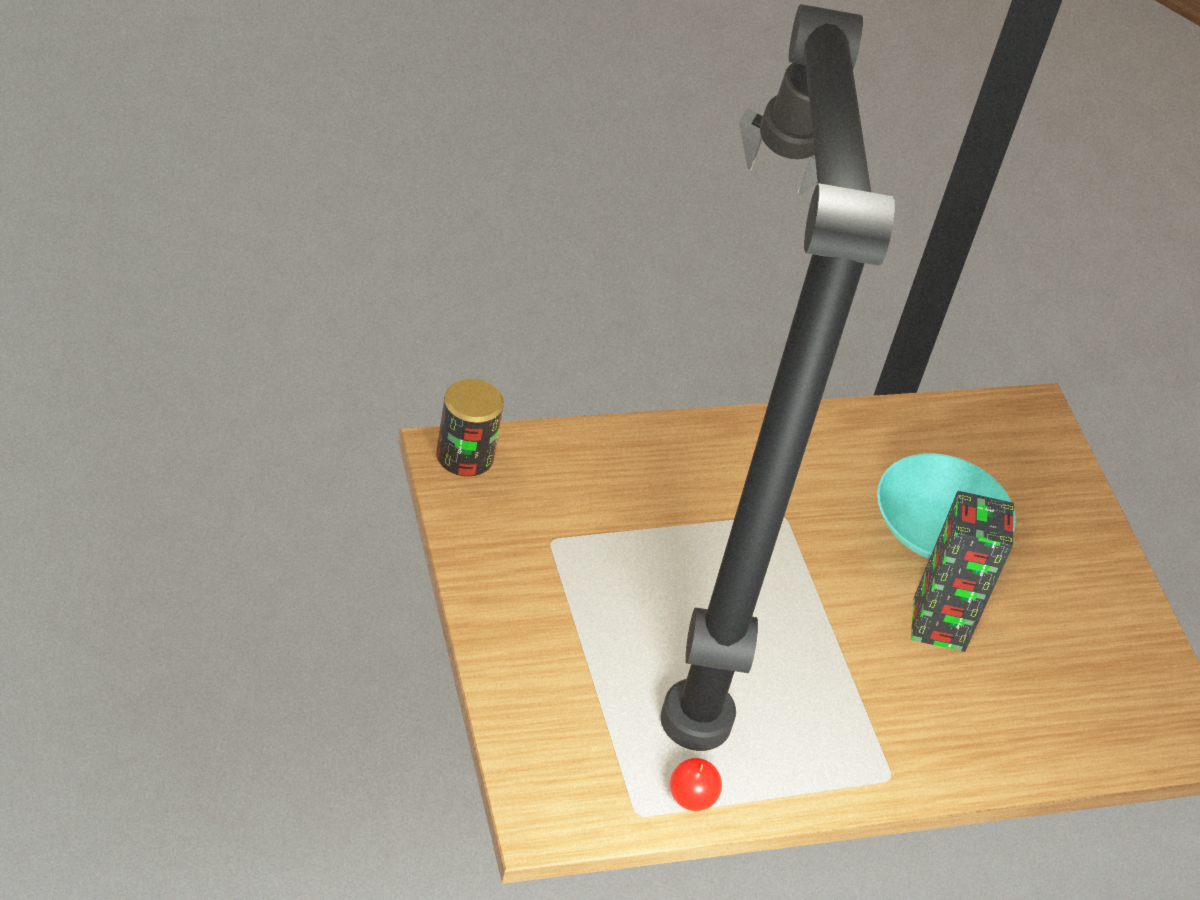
Input: Between the surface at [892, 514] and the surface at [265, 487], what's closest to the camera?
Output: The surface at [892, 514]
Input: Quick check: how far is the can @ [469, 427] from the box @ [962, 570]?
Output: Approximately 2.0 ft
Input: is the box @ [962, 570] closer than 12 ft to the camera
(yes/no)
Output: Yes
Input: The can @ [469, 427] — depth?
Output: Approximately 8.8 ft
Input: Estimate how far from the lens the surface at [948, 529] is.
Output: Approximately 8.5 ft
Input: From where the camera stands, is the surface at [179, 23] or the surface at [737, 535] closer?
Output: The surface at [737, 535]
Input: How far does the camera sit from the surface at [941, 330]?
Output: Approximately 14.7 ft
